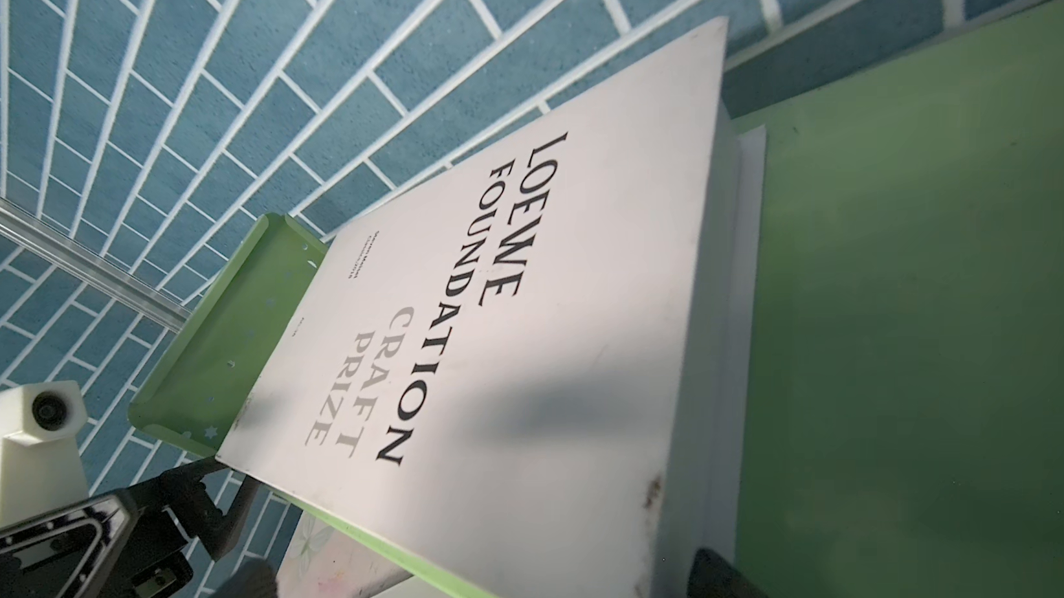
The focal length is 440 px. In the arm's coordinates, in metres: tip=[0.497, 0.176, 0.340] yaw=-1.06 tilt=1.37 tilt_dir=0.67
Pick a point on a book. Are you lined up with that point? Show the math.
Book: at (499, 391)
Where the gripper would land if lowered vertically: (487, 587)
Offset right in the image ≈ 0.008 m
Offset up in the image ≈ 0.049 m
Image right, in the arm's axes = (cos(yaw), sin(yaw)) = (cos(-1.06), sin(-1.06)) = (0.489, -0.872)
Image up, in the arm's axes = (-sin(yaw), cos(yaw)) = (0.872, 0.489)
Move = offset right * image right + offset up * image up = 0.008 * (0.489, -0.872) + 0.049 * (0.872, 0.489) = (0.047, 0.017) m
New position = tip + move = (0.497, 0.176) + (0.047, 0.017) = (0.544, 0.193) m
Distance to move = sqrt(0.047^2 + 0.017^2) = 0.050 m
Lined up (within 0.02 m)? 0.050 >= 0.02, so no
